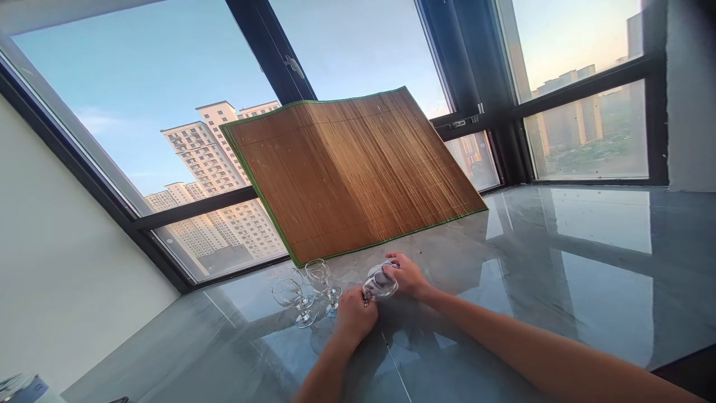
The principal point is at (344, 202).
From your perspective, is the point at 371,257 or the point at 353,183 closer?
the point at 371,257

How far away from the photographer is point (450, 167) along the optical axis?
2.480ft

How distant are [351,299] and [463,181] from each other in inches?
29.45

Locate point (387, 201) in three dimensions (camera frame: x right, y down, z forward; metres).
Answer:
(0.178, -0.004, 0.712)

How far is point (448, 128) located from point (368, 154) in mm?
424

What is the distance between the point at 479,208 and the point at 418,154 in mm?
395

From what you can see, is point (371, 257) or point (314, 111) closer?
point (371, 257)

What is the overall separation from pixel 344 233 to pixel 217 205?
23.03 inches

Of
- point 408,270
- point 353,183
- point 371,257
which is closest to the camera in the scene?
point 408,270

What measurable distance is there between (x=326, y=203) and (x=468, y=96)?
0.915m

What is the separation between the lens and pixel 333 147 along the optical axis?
69.4 cm

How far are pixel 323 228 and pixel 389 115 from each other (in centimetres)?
71.1

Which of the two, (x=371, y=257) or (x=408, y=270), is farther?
(x=371, y=257)

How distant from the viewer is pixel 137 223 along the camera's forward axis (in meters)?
0.762

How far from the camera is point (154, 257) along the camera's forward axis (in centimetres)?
79.1

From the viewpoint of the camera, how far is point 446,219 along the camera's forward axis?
724 millimetres

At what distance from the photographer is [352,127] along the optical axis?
73.7 centimetres

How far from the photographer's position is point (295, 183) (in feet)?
2.303

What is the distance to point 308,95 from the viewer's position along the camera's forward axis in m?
0.709

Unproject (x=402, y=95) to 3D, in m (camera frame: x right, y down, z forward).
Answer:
(0.265, -0.638, 0.785)

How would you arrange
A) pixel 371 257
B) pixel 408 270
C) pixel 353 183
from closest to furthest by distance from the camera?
pixel 408 270 → pixel 371 257 → pixel 353 183

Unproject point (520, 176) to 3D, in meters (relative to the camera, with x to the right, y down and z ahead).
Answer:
(0.915, -0.179, 0.897)

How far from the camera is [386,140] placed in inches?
29.25
